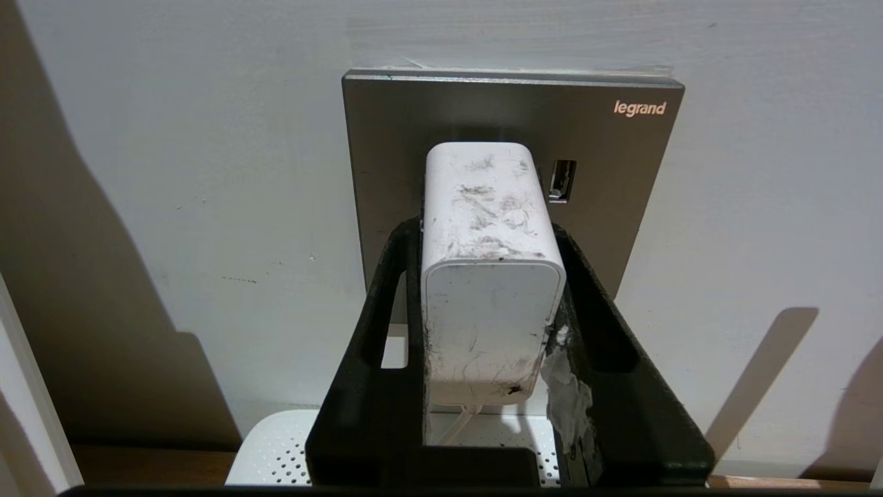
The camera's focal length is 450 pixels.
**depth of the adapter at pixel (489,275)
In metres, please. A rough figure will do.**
about 0.09 m

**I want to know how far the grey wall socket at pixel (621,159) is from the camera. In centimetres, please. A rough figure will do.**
about 13 cm

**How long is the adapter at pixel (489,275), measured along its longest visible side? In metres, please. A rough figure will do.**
about 0.07 m

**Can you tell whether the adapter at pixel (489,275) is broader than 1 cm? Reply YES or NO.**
YES

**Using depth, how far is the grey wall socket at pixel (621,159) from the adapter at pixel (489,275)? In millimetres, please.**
about 65 mm

